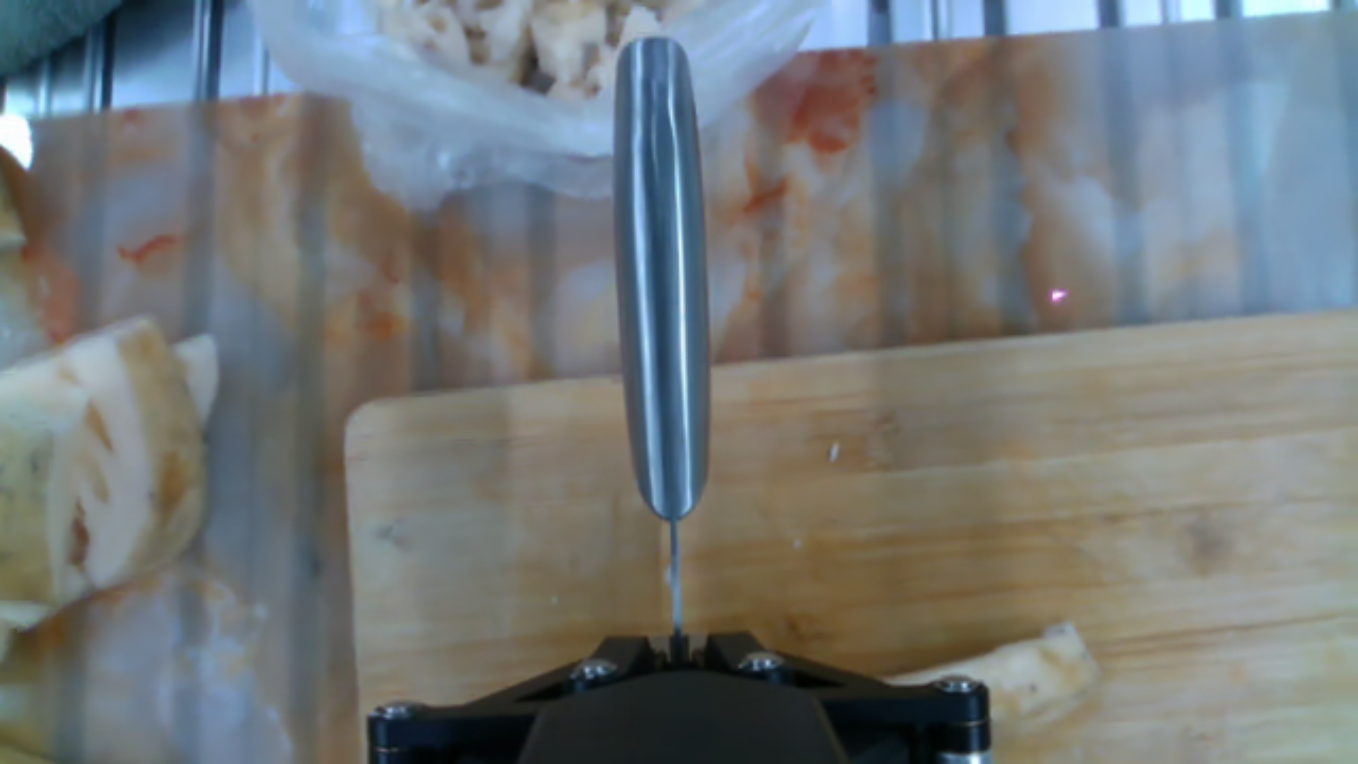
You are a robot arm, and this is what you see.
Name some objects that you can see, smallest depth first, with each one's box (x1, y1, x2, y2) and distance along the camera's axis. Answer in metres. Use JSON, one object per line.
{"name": "cut bread piece", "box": [885, 624, 1101, 732], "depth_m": 0.277}
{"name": "cut bread piece", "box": [0, 318, 219, 628], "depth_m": 0.290}
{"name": "clear plastic bag", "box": [253, 0, 823, 210], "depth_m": 0.296}
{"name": "wooden cutting board", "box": [348, 312, 1358, 764], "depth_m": 0.300}
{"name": "cut bread piece", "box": [0, 149, 25, 253], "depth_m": 0.336}

